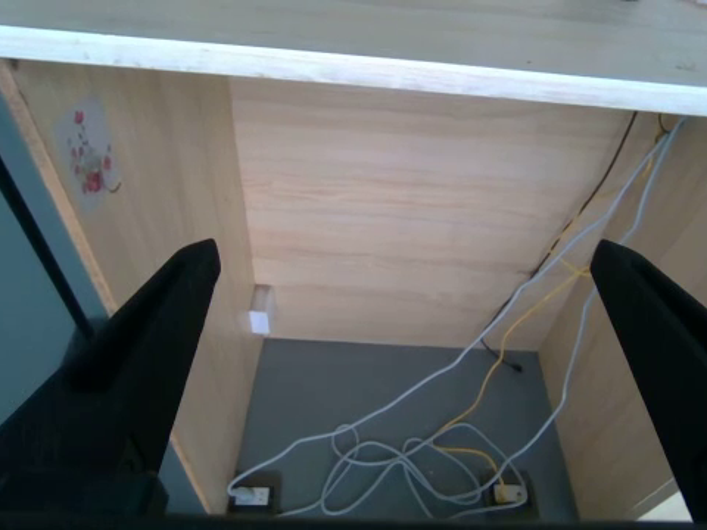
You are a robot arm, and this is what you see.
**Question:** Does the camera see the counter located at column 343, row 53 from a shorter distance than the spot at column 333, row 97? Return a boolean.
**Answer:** True

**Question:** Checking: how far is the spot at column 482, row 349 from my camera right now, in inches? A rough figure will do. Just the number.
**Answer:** 51

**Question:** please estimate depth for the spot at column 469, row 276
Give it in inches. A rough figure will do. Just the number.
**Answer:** 45

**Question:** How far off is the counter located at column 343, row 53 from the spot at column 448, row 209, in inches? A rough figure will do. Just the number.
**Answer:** 30

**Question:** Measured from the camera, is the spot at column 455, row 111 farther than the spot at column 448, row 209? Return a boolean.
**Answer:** False

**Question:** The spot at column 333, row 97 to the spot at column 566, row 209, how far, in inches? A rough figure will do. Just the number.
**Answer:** 21

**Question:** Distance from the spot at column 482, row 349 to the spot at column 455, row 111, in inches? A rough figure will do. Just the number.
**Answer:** 27

